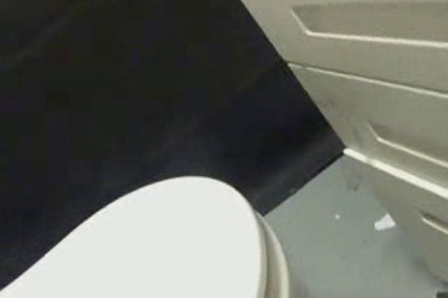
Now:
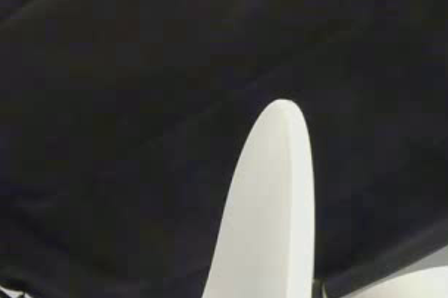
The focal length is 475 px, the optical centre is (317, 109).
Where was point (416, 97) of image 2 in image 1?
[197, 46]
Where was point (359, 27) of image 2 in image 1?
out of view
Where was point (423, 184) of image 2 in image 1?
[229, 139]
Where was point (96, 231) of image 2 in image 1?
out of view
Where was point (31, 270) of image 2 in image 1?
out of view
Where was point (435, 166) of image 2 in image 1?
[237, 118]
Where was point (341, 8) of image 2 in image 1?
out of view
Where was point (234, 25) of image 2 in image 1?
out of view
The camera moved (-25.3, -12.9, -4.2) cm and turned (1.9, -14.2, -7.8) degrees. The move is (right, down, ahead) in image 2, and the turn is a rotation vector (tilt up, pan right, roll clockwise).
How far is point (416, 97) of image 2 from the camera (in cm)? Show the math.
Match in image 1: (197, 46)
Lens distortion: too large to triangulate
Depth by eye ~ 127.7 cm
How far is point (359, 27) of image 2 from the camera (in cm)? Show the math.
Match in image 1: out of view, so can't triangulate
Depth by eye ~ 116.2 cm
